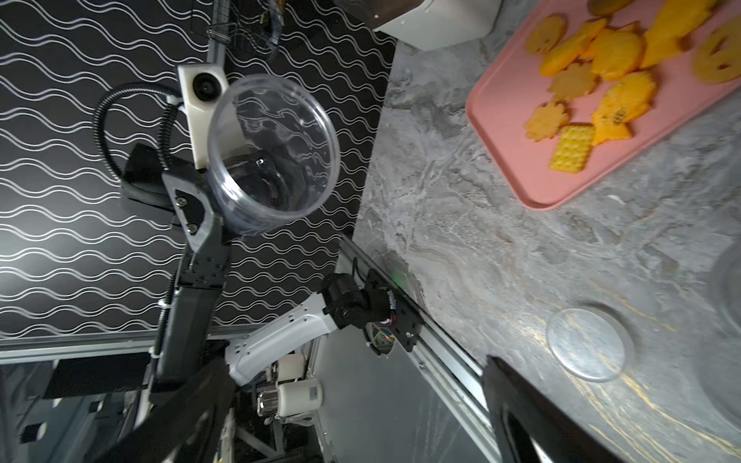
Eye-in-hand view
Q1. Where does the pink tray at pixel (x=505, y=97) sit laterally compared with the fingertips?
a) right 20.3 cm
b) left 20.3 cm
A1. a

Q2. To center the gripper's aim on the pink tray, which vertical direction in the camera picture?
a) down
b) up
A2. b

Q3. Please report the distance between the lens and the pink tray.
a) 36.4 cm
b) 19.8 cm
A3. a

